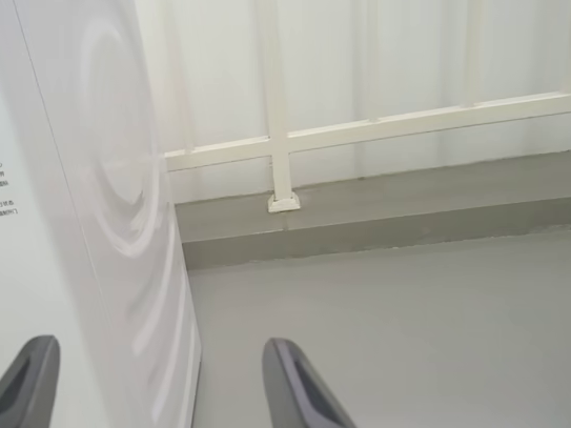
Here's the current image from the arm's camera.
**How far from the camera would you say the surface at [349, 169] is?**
139.2 centimeters

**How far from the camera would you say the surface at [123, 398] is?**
43.6 centimeters

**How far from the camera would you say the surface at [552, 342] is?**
87.4 centimeters

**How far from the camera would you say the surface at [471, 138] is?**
139.1 centimeters

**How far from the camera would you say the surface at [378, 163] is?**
139.2 centimeters

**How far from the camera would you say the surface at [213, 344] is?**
92.9 centimeters

